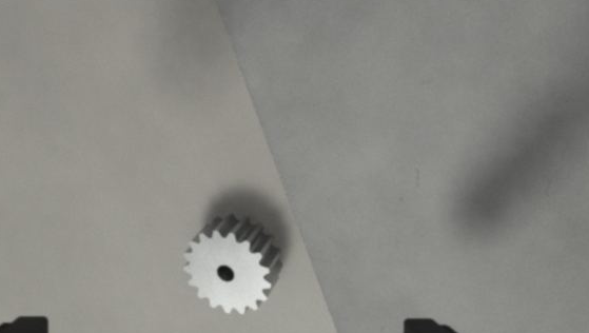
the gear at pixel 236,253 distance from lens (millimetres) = 189
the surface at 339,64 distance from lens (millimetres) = 171
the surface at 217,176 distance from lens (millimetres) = 197
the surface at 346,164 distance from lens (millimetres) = 182
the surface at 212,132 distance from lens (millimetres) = 191
